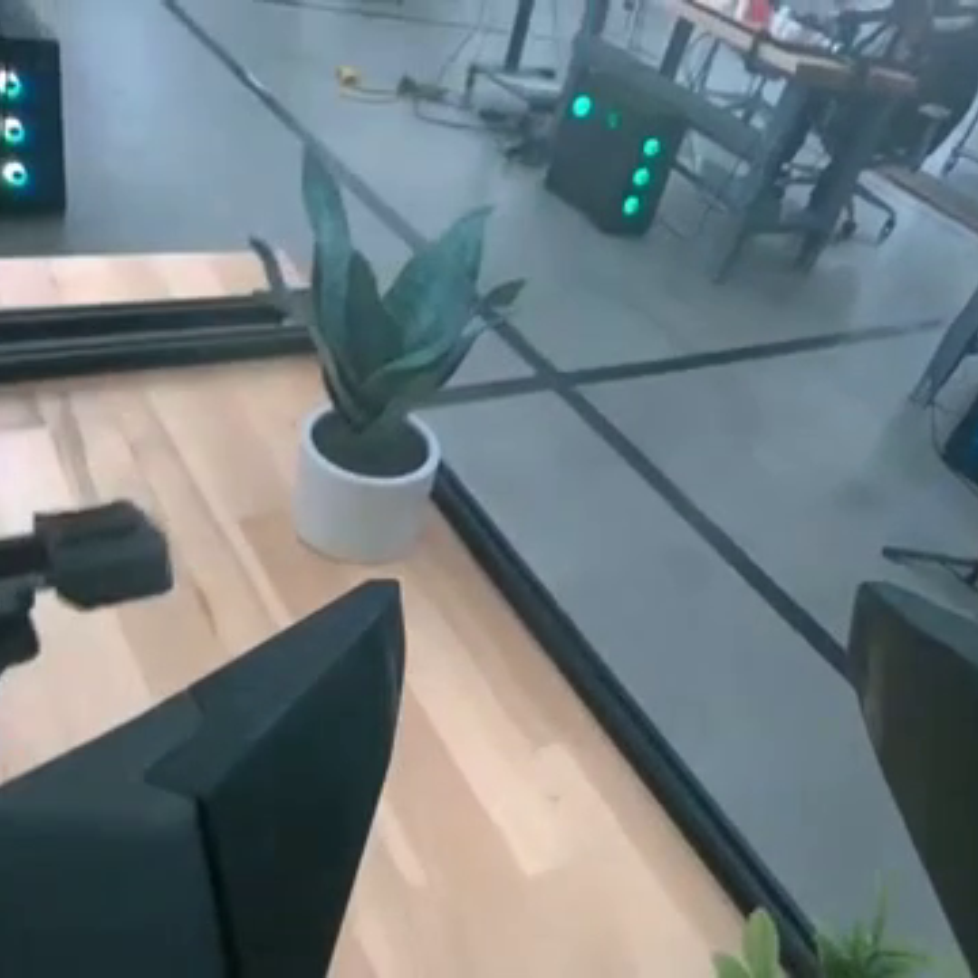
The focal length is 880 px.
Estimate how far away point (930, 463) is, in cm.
297.6
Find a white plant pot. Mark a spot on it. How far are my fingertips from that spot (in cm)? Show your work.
Where the fingertips would meet: pixel (622, 637), depth ≈ 10.9 cm
White plant pot: pixel (357, 512), depth ≈ 59.2 cm
Ahead = object depth − fingertip depth = 59.2 − 10.9 = 48.3 cm
Right of the fingertips ≈ -13.1 cm
Down from the fingertips ≈ -0.2 cm
Distance = √(ahead² + right² + down²) = √(48.3² + (-13.1)² + (-0.2)²) = 50.0 cm
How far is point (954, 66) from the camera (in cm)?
388.6
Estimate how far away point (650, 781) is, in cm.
54.2
